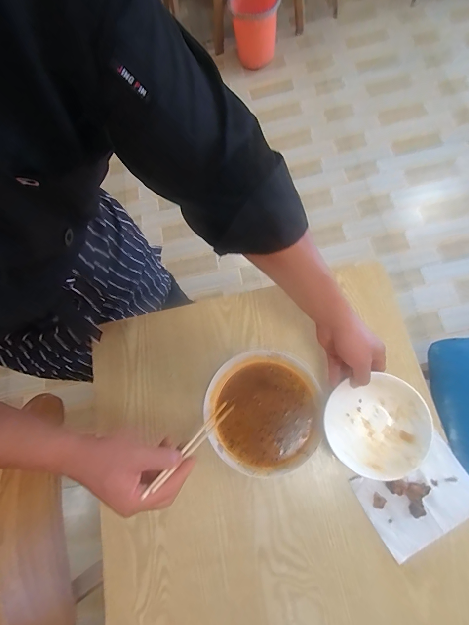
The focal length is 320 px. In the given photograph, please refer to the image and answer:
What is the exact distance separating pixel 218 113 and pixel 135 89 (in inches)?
3.43

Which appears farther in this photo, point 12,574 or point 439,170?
point 439,170

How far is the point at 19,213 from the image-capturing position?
24.7cm

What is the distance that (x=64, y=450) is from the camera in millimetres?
355

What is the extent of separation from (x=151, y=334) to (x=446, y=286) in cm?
125.4

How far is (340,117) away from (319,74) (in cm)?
29.6

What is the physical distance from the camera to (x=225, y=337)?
61.5 cm

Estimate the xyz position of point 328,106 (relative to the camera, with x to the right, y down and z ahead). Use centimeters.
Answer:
(49.6, -108.9, 171.4)

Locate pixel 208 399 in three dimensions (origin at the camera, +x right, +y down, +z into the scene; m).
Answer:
(-0.045, 0.149, 0.552)

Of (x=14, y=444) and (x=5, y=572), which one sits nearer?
(x=14, y=444)

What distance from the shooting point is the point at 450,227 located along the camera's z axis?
4.539ft

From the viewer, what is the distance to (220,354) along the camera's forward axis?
605 millimetres

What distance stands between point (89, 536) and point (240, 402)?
0.958 m

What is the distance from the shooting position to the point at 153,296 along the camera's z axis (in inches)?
34.35

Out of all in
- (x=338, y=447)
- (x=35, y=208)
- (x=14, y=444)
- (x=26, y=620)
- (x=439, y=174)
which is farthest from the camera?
(x=439, y=174)

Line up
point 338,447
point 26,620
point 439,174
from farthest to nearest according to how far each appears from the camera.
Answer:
point 439,174 → point 26,620 → point 338,447

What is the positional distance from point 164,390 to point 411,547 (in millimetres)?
464

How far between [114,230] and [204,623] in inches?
26.74

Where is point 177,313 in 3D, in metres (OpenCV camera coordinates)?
(-0.111, 0.002, 0.635)

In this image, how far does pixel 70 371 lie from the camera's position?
701 mm

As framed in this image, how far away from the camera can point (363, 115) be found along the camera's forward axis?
1686 mm

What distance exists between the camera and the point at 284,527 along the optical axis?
515mm

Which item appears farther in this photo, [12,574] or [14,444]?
[12,574]
